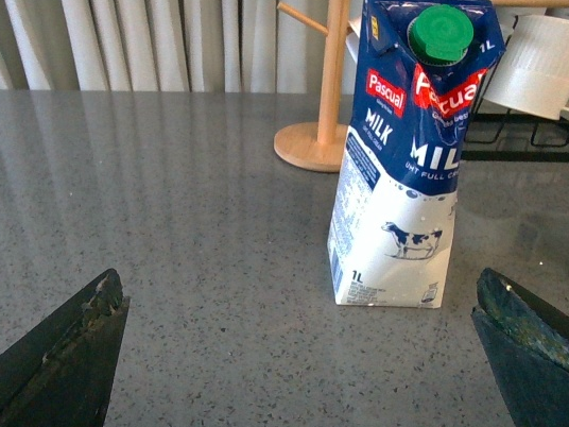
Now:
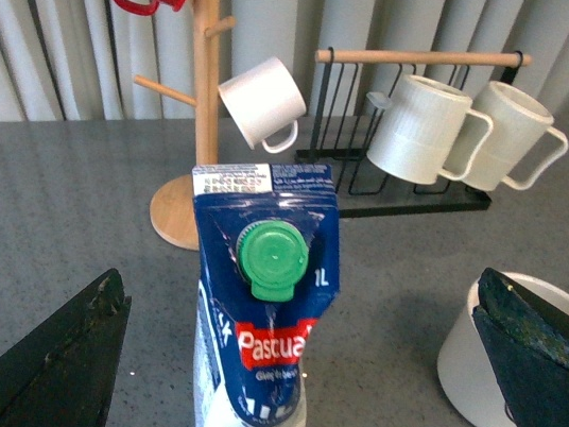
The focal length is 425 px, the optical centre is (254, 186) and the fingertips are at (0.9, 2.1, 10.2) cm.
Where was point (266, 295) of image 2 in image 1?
[439, 55]
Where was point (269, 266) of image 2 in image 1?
[440, 34]
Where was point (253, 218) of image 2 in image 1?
[423, 6]
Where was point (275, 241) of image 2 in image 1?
[445, 18]
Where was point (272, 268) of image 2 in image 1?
[443, 35]
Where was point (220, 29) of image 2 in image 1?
out of view
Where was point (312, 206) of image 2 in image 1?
[472, 6]
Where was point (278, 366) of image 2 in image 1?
[448, 119]
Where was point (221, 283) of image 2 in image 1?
[399, 46]
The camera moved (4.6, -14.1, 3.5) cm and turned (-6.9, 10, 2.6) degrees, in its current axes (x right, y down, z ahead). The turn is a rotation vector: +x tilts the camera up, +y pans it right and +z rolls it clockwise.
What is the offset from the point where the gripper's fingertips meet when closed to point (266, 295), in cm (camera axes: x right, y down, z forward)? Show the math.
Match in image 1: (439, 55)
Lens distortion: small
With the camera's turn undone = (439, 55) rotated by (6.9, -10, -2.6) degrees = (355, -1)
Disparity in y = -1 - 295 = -296 px
Pixels from centre = -1 - 186 = -187 px
Depth = (focal length * move down - pixels from centre * move ahead) / disparity = (425 * (-14.1) - (-187) * 3.5) / (-296) = (-5992.5 - (-654.5)) / (-296) = -5338 / (-296) = 18.0 cm
Right of the camera = (x - centre x) * depth / focal length = (266 - 254) * 18.0 / 425 = 0.5 cm
Down from the camera = (y - centre y) * depth / focal length = (295 - 186) * 18.0 / 425 = 4.6 cm
Offset = (right, down, depth) - fingertips = (0.5, 4.6, 18.0) - (0.9, 2.1, 10.2) = (-0.4, 2.5, 7.8) cm
Between the fingers? no
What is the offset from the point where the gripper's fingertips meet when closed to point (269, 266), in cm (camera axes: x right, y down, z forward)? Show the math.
Match in image 1: (440, 34)
Lens distortion: small
With the camera's turn undone = (440, 34) rotated by (6.9, -10, -2.6) degrees = (356, -22)
Disparity in y = -22 - 266 = -288 px
Pixels from centre = -22 - 186 = -208 px
Depth = (focal length * move down - pixels from centre * move ahead) / disparity = (425 * (-14.1) - (-208) * 3.5) / (-288) = (-5992.5 - (-728)) / (-288) = -5264.5 / (-288) = 18.3 cm
Right of the camera = (x - centre x) * depth / focal length = (269 - 254) * 18.3 / 425 = 0.6 cm
Down from the camera = (y - centre y) * depth / focal length = (266 - 186) * 18.3 / 425 = 3.4 cm
Offset = (right, down, depth) - fingertips = (0.6, 3.4, 18.3) - (0.9, 2.1, 10.2) = (-0.3, 1.3, 8.1) cm
Between the fingers? no
